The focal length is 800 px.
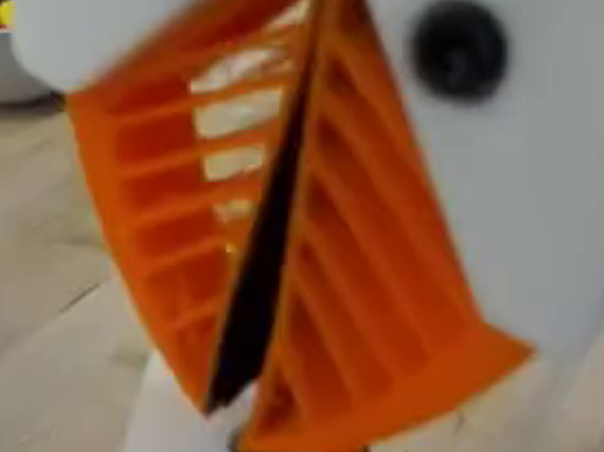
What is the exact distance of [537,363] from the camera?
1.308 ft

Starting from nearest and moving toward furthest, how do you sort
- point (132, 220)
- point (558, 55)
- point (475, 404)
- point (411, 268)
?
1. point (558, 55)
2. point (411, 268)
3. point (132, 220)
4. point (475, 404)

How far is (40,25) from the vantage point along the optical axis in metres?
0.13

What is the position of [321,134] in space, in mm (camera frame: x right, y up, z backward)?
(3, 13, -116)

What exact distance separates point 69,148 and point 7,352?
0.20 meters

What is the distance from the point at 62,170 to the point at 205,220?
0.43 m

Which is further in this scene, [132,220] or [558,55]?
[132,220]

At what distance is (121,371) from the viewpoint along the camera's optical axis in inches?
15.45

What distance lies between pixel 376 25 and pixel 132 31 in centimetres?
4.2

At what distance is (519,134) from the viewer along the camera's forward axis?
9.2 cm

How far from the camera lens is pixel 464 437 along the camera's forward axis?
35.9 cm

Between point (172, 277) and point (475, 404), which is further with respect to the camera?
point (475, 404)

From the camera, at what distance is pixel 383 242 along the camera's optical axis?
0.381 feet

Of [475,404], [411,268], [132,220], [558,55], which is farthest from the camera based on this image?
[475,404]

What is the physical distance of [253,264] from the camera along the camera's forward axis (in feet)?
0.45

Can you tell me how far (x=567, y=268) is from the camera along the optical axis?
9.4 centimetres

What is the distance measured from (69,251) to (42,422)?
0.13 meters

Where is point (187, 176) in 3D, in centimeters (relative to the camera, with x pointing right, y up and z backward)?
(-2.0, 0.9, -14.5)

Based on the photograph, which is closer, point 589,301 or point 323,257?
point 589,301

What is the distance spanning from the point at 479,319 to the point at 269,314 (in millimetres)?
48

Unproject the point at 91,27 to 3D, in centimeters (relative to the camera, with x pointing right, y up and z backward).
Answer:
(-3.2, 3.0, -12.5)

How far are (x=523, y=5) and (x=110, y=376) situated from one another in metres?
0.34

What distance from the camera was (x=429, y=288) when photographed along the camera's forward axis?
114 millimetres
